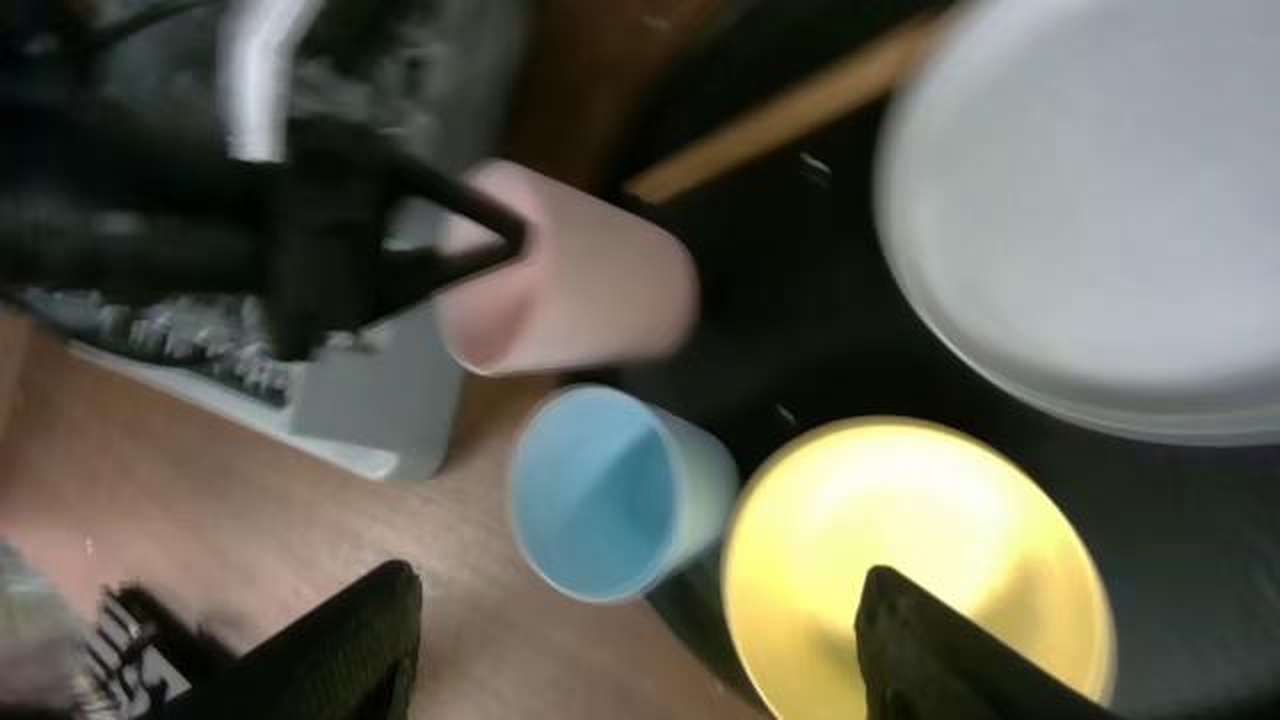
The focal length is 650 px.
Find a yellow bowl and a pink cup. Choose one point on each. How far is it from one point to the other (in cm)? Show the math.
Yellow bowl: at (887, 491), depth: about 25.5 cm
Pink cup: at (589, 303), depth: about 25.3 cm
Difference in the image plane: about 13.8 cm
Depth difference = 25.5 - 25.3 = 0.2 cm
Straight-line distance = sqrt(difference in the image plane^2 + depth difference^2) = sqrt(13.8^2 + 0.2^2) = 13.8 cm
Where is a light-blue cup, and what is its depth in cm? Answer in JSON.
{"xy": [625, 477], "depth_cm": 29.5}
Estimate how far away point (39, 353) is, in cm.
73.2
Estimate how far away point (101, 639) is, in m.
0.539
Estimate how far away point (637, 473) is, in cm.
30.1
